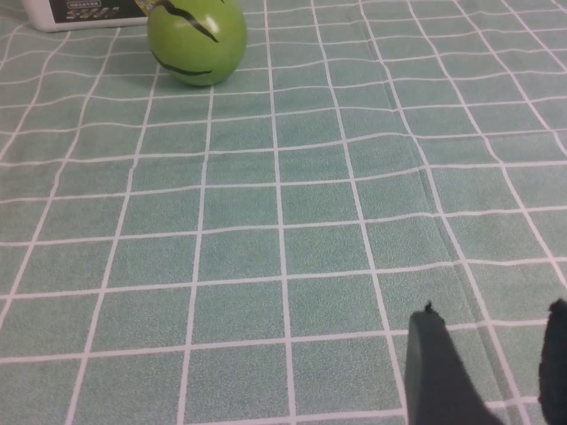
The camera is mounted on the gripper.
Seen from the camera, the surface at column 488, row 313 lies at a depth of twenty-six centimetres.
The surface at column 34, row 279 has a depth from the camera of twenty-nine centimetres.
From the lens, the surface at column 528, row 170 is about thirty-four centimetres away.
As the crow flies, the surface at column 528, row 170 to the surface at column 34, row 279 is thirty centimetres.
The extra depth of the surface at column 439, row 102 over the surface at column 418, row 392 is thirty-two centimetres.
Looking through the camera, the surface at column 424, row 56 is about forty-six centimetres away.
